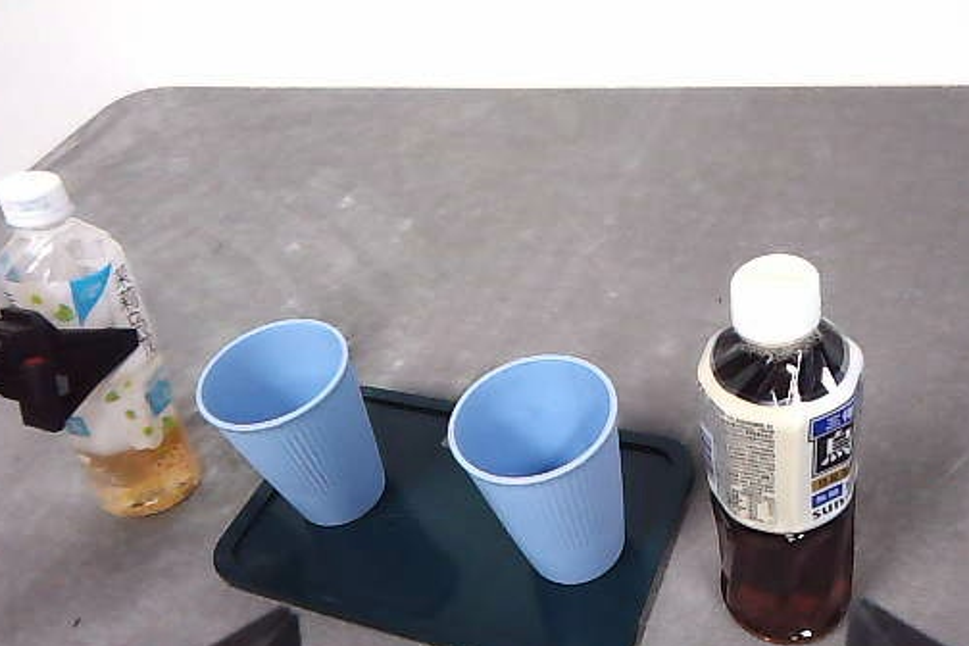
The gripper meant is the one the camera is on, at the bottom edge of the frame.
The along-axis distance from the fingertips to the tray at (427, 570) works out to 328 millimetres.
The sideways correction needed to align the end effector with the tray is 83 millimetres to the left.
The axial distance from the jaws to the bottle at (64, 272) is 346 millimetres.
With respect to the fingers, the bottle at (64, 272) is located on the left.
